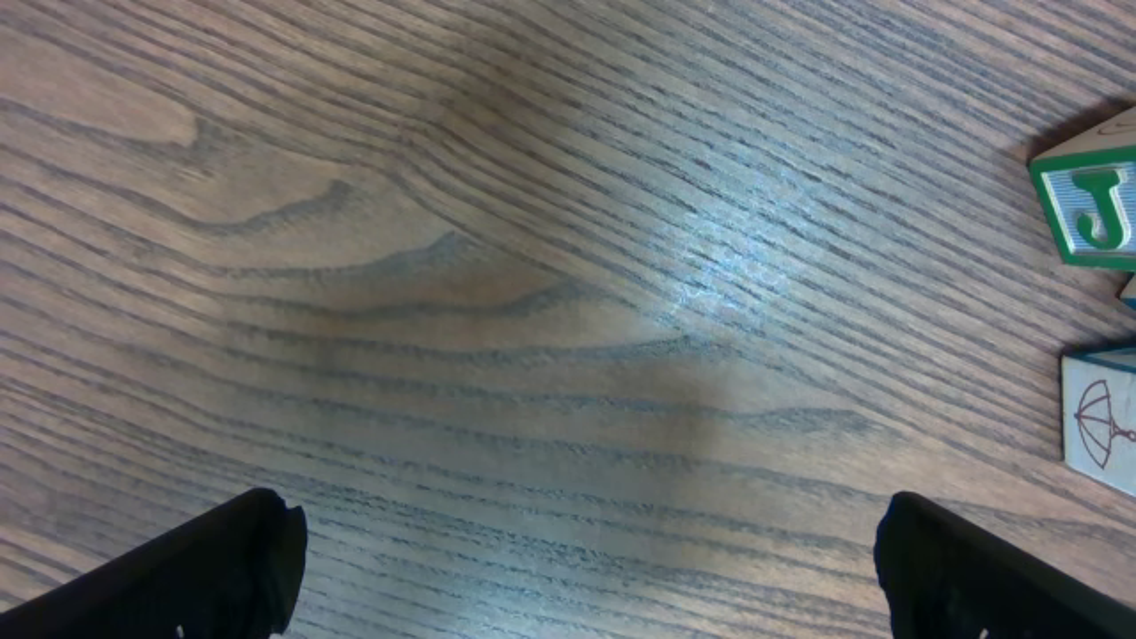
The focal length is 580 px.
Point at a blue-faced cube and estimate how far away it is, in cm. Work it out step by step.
Position in the image: (1083, 171)
Opposite edges: (1082, 134), (1082, 265)
Size in pixels = 265 - 134 = 131 px
True size: about 3.1 cm
Depth = focal length * true size / size in pixels = 580 * 3.1 / 131 = 13.7 cm
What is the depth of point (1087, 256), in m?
0.136
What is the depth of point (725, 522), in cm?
15.7
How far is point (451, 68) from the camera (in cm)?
14.0
